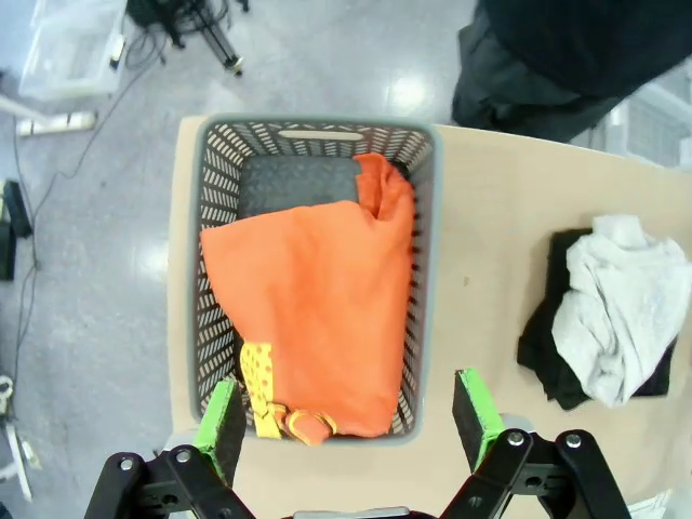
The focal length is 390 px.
Q1. Need depth of the point at 627,61 from the camera.
A: 227 mm
B: 384 mm
C: 648 mm
A1. B

Q2. Need depth of the black bottoms at pixel 539,346 from the camera.
A: 880 mm
B: 214 mm
C: 434 mm
A2. C

Q3. Need depth of the point at 330,109 from the camera.
A: 12006 mm
B: 1330 mm
C: 5767 mm
D: 2770 mm
A3. B

